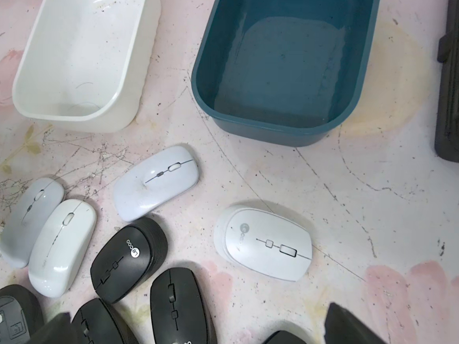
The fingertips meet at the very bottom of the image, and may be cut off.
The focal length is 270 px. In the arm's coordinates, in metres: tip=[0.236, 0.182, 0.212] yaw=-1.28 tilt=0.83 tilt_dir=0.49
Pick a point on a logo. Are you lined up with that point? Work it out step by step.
Logo: pixel (244, 228)
Spot straight below the gripper: (240, 293)
Gap right in the picture ≈ 0.009 m
Gap up in the picture ≈ 0.058 m
Picture right, in the arm's axes = (cos(yaw), sin(yaw)) = (cos(-1.28), sin(-1.28)) = (0.287, -0.958)
Picture up, in the arm's axes = (-sin(yaw), cos(yaw)) = (0.958, 0.287)
Move = gap right × picture right + gap up × picture up = 0.009 × (0.287, -0.958) + 0.058 × (0.958, 0.287) = (0.058, 0.008) m
New position = tip + move = (0.236, 0.182) + (0.058, 0.008) = (0.294, 0.190) m
Distance to move = √(0.058² + 0.008²) = 0.059 m
Lined up (within 0.02 m)? 0.059 ≥ 0.02, so no
